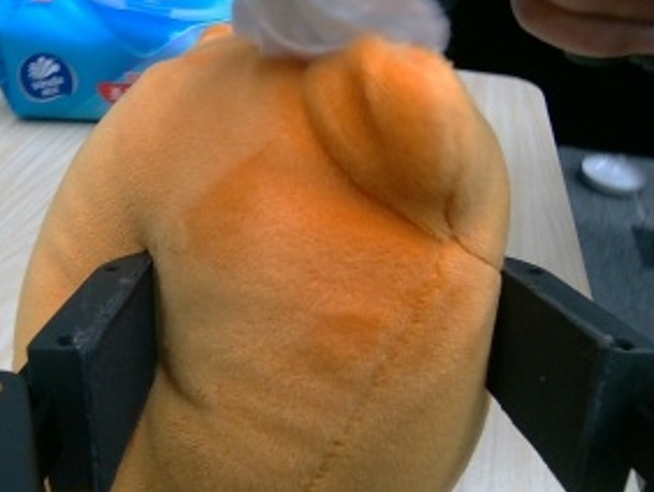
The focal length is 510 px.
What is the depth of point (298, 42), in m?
0.083
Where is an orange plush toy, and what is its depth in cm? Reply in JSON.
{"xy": [291, 277], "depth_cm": 7.5}
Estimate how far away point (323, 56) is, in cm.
8.1
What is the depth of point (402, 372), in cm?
7.5
